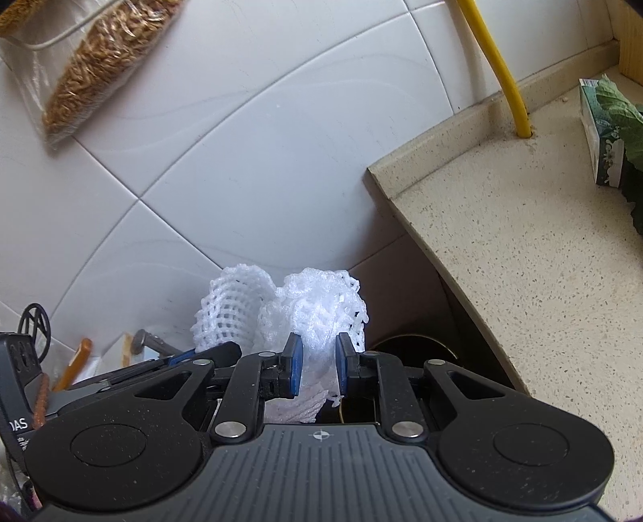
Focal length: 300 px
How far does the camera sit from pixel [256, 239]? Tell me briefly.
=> Pixel [256, 239] lies at roughly 34.5 centimetres from the camera.
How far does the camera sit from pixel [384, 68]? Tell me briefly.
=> Pixel [384, 68] lies at roughly 24.5 centimetres from the camera.
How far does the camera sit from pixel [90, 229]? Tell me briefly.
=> Pixel [90, 229] lies at roughly 25.9 centimetres from the camera.
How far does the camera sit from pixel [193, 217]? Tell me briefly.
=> Pixel [193, 217] lies at roughly 30.2 centimetres from the camera.
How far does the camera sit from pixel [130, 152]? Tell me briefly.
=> Pixel [130, 152] lies at roughly 23.3 centimetres from the camera.
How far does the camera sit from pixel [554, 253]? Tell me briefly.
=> Pixel [554, 253] lies at roughly 18.3 centimetres from the camera.
